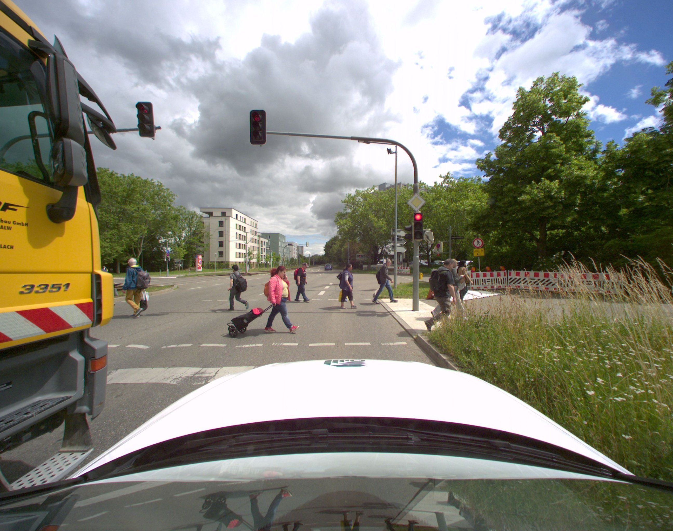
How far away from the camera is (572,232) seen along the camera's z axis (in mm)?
14730

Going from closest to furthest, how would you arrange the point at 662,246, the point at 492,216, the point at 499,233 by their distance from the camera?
the point at 662,246, the point at 492,216, the point at 499,233

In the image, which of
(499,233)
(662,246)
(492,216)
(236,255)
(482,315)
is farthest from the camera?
(236,255)

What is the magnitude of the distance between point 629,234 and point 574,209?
2581 millimetres

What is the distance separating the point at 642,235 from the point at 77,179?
60.0 feet

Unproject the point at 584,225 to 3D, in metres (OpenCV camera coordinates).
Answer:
(13.71, -2.12, 14.19)

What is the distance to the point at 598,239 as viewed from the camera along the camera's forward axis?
586 inches

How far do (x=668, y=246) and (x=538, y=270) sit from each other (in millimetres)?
5398

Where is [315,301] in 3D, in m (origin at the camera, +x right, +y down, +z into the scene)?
(-1.05, 1.53, 10.42)

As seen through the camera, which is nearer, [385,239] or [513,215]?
[513,215]

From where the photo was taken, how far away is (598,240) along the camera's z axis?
49.0 feet

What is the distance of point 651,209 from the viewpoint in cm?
1050

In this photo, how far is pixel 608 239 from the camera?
41.1ft

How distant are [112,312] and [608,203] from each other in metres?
18.2

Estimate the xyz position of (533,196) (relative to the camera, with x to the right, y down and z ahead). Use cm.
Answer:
(931, -322, 1218)

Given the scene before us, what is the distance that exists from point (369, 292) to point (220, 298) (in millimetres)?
7298

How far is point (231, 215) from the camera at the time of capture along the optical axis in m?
73.2

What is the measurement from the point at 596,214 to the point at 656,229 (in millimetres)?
2240

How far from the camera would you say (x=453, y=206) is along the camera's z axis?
1235 inches

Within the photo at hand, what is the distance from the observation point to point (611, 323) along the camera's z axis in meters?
3.50

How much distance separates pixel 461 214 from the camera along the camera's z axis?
33.4 meters

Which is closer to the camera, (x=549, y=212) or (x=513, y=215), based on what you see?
(x=549, y=212)

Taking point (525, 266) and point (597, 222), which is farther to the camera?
point (525, 266)
